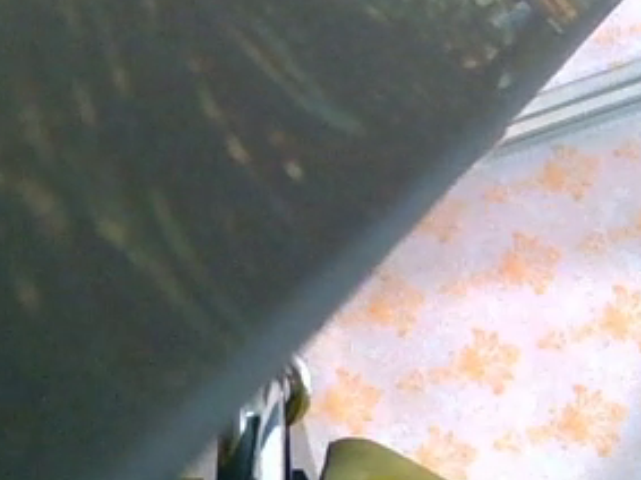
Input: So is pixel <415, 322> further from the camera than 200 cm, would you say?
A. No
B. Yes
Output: A
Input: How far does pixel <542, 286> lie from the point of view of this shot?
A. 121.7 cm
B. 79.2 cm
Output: B
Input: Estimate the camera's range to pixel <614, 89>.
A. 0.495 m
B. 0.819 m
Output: B
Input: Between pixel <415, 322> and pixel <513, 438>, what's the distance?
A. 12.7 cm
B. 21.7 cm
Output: A
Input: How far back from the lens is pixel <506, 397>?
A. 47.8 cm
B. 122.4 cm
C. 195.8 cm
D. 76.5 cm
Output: D
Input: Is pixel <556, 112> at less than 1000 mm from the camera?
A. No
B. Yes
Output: B
